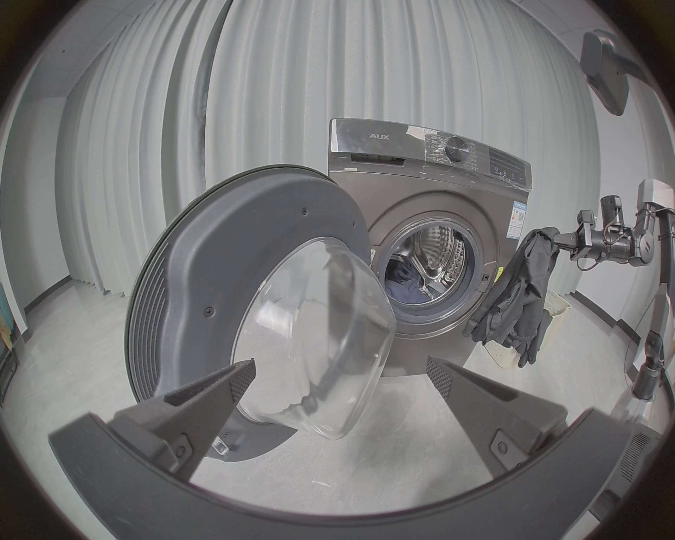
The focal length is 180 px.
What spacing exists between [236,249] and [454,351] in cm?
78.4

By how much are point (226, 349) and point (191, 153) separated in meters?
1.083

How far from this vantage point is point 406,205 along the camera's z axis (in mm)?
410

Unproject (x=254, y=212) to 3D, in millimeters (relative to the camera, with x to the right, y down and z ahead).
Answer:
(-64, -44, 132)

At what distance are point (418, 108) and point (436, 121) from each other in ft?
0.369

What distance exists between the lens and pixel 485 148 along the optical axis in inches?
12.90

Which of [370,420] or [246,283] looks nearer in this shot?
[246,283]

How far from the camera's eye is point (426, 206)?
1.336ft

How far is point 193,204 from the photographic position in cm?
10.7

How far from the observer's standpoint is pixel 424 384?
2.042 ft

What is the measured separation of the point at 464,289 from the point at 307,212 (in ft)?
1.805

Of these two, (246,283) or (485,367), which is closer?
(246,283)

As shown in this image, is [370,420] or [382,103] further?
[382,103]

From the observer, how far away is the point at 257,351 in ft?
0.501

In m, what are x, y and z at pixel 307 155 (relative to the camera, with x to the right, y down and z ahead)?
(-0.143, -0.550, 0.792)

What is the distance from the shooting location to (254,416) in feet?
0.525

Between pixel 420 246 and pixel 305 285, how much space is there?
68.4cm

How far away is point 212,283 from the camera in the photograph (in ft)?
0.374

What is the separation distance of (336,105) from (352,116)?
90mm

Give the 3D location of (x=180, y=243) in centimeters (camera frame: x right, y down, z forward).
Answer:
(-10.5, -1.7, 9.9)

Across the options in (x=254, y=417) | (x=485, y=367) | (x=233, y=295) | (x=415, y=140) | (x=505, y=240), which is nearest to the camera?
(x=233, y=295)

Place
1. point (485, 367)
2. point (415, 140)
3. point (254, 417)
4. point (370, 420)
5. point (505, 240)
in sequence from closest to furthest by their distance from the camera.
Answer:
point (254, 417)
point (415, 140)
point (505, 240)
point (370, 420)
point (485, 367)

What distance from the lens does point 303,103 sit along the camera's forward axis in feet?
2.229
